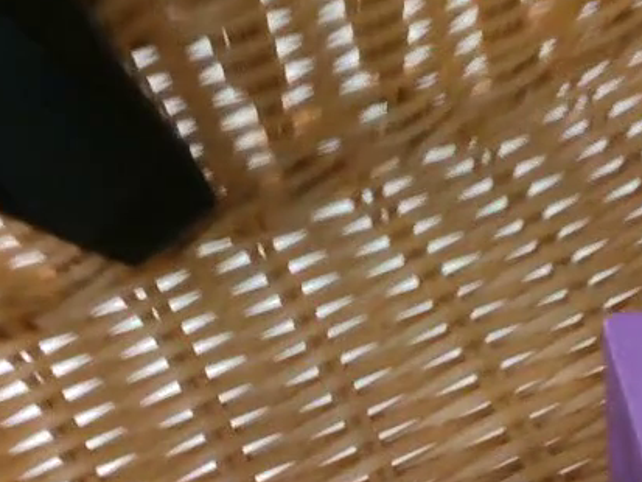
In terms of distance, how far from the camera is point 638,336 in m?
0.11

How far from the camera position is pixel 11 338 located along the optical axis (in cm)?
19.6

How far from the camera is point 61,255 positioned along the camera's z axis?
20.0cm

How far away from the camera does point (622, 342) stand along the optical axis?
111mm

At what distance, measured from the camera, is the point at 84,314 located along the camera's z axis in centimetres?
19.8

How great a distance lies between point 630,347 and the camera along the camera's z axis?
0.11 metres

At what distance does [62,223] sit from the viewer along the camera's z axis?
0.18 meters

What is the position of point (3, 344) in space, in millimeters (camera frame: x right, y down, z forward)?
(-63, 21, 196)

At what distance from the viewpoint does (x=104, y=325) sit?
0.649ft

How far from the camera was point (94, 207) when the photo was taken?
0.18m
